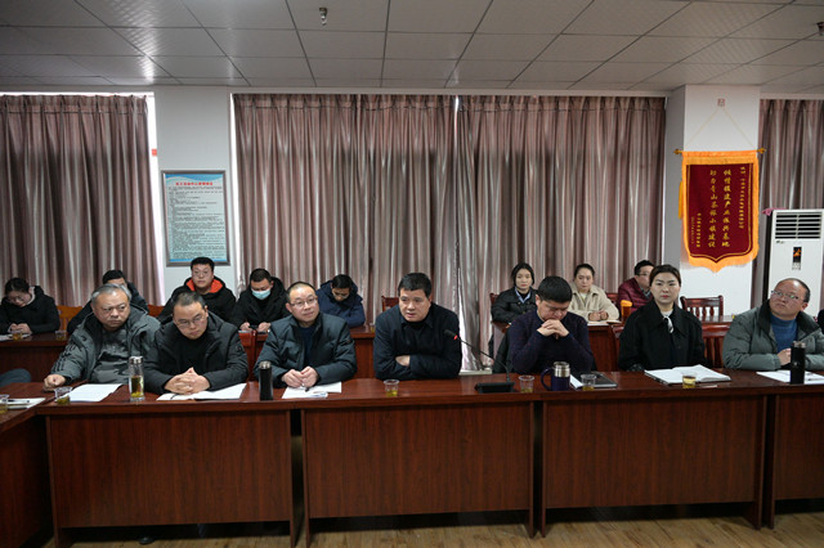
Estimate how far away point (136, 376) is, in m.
2.657
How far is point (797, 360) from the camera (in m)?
2.790
